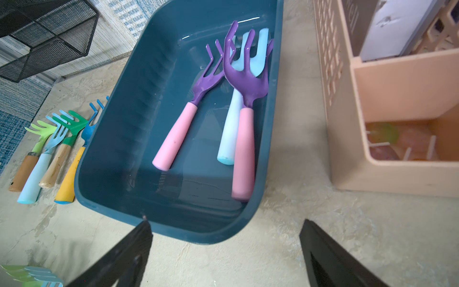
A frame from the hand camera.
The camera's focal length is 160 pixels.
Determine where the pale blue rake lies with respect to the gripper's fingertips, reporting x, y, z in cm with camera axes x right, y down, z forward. (0.5, -6.7, 11.7)
